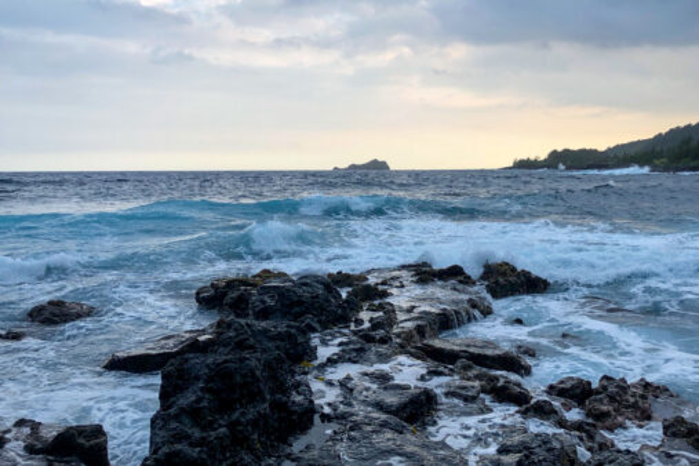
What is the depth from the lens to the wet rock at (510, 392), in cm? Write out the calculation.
Opposite edges: (491, 386), (530, 402)
True size across the view ≈ 38.2 cm
Size in the image = √((530 − 491)² + (402 − 386)²) = 42 px
Focal length ≈ 550 px
Depth = focal length × true size ÷ size in the image = 550 × 38.2 ÷ 42 = 500.2 cm
